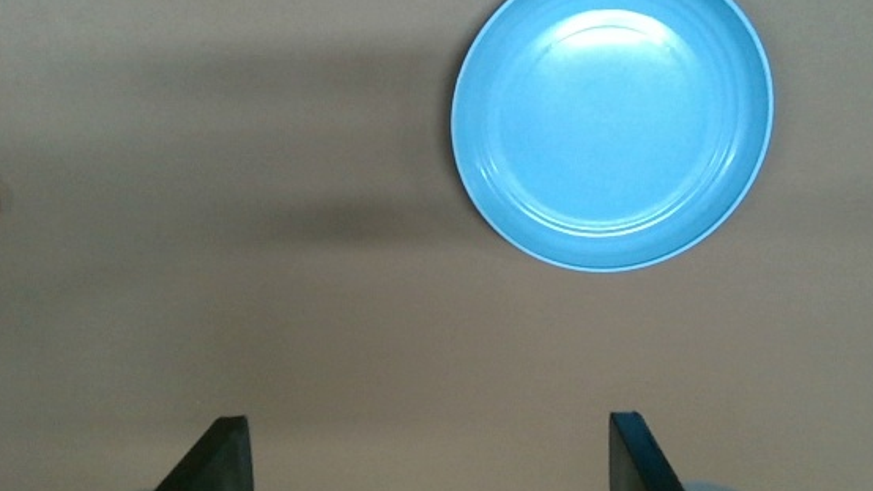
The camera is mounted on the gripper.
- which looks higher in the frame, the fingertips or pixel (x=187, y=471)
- the fingertips
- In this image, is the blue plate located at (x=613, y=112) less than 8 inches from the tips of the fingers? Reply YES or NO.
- NO
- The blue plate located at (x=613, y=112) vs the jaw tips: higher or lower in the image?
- higher
